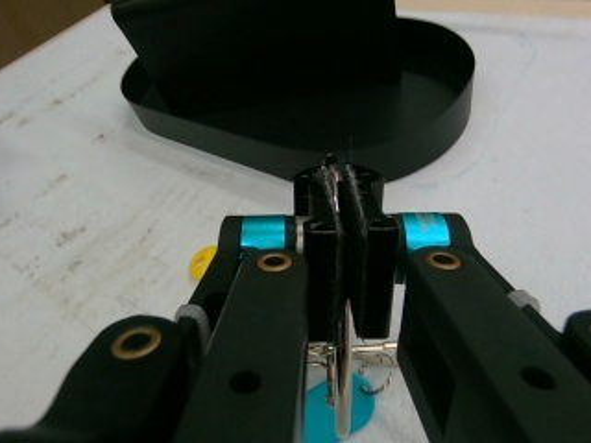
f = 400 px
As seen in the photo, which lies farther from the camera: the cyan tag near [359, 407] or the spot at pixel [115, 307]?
The spot at pixel [115, 307].
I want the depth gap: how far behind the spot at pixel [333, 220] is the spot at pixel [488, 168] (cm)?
Roughly 12.7 cm.
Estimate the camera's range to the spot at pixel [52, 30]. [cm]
Roughly 164.4 cm.
